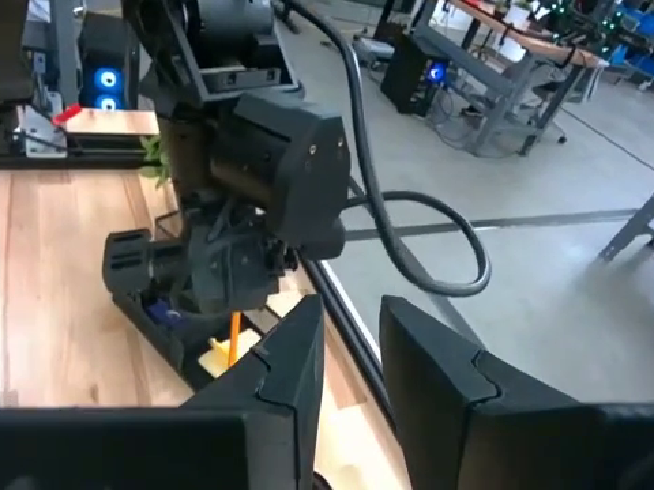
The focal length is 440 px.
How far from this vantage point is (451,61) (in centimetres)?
332.0

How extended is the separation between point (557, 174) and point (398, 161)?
4.657ft

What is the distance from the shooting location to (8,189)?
0.570 metres

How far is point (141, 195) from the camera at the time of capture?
2.097ft

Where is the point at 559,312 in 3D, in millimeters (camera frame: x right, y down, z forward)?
(1097, 318, 2114)

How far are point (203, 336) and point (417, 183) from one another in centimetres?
238.1

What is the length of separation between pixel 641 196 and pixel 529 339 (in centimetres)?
241.5

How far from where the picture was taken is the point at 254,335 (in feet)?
1.654

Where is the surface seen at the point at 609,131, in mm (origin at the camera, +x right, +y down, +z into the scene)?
(2947, -1187, 4643)

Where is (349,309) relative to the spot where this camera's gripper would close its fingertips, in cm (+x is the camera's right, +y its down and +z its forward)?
(2.0, 6.4, 45.6)

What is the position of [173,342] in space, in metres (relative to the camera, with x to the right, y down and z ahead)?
(-0.156, 0.099, 0.450)

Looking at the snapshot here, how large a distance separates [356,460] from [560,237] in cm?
263.1

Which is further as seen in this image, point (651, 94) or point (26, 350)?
point (651, 94)

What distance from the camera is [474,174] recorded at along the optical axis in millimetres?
3020

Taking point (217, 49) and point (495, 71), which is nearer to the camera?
point (217, 49)

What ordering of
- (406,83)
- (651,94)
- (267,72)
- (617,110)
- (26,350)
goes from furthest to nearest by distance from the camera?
(651,94) → (617,110) → (406,83) → (26,350) → (267,72)

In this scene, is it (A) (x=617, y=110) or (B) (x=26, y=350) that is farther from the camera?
(A) (x=617, y=110)

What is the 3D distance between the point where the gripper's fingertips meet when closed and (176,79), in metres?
0.198

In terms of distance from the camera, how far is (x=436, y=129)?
343.5cm

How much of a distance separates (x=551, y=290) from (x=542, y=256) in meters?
0.285

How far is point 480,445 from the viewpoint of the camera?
60 millimetres

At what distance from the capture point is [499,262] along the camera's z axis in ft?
7.523

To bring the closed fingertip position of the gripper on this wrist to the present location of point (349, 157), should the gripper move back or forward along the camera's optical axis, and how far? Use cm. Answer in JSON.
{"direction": "forward", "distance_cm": 13.9}

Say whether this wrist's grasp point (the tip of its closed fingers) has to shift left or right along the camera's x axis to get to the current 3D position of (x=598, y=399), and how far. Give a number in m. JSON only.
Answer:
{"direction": "right", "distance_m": 1.056}

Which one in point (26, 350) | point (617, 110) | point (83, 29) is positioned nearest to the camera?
point (26, 350)

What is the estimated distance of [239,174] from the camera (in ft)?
0.816

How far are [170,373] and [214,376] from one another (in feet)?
0.145
